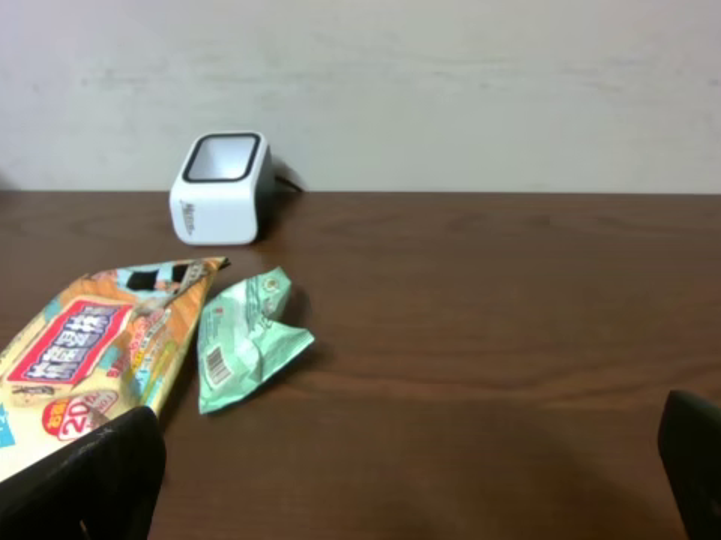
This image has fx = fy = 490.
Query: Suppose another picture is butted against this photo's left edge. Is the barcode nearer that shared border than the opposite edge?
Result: Yes.
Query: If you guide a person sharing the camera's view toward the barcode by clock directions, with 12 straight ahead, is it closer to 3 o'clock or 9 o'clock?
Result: 9 o'clock.
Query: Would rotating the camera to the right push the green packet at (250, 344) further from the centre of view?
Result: Yes.
